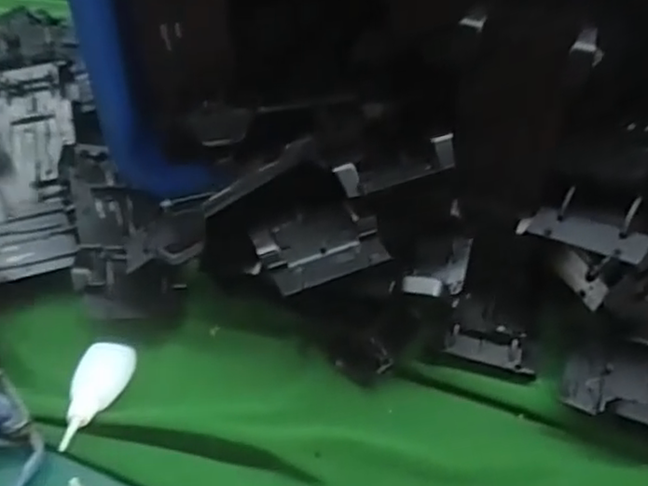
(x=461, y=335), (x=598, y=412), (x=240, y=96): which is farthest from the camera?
(x=240, y=96)

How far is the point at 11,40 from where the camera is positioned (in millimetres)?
701

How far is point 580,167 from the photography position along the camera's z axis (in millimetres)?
442

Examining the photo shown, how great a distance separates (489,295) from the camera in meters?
0.476

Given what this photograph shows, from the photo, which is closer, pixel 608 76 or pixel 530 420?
pixel 530 420

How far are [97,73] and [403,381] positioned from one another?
0.322 meters

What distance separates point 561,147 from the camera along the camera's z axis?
0.448 m

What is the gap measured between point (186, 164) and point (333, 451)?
27.1cm

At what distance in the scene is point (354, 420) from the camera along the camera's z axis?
0.438 meters

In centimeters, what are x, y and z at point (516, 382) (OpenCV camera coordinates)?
(13.0, 9.5, 44.9)

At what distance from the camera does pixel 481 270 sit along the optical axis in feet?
1.550

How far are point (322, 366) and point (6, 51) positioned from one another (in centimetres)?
49.7

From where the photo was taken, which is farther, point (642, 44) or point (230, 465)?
point (642, 44)

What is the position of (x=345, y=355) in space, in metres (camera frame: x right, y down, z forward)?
(0.015, 0.080, 0.471)

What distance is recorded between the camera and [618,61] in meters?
0.491

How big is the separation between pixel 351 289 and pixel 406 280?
5.2 cm

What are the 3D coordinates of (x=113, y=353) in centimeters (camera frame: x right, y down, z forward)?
(-14.8, 7.8, 46.3)

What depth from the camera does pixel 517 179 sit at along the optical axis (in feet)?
1.504

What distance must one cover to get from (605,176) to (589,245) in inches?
2.01

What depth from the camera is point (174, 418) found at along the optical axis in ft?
1.441

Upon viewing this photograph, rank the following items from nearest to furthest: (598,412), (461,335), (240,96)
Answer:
(598,412), (461,335), (240,96)

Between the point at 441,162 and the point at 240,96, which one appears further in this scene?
the point at 240,96
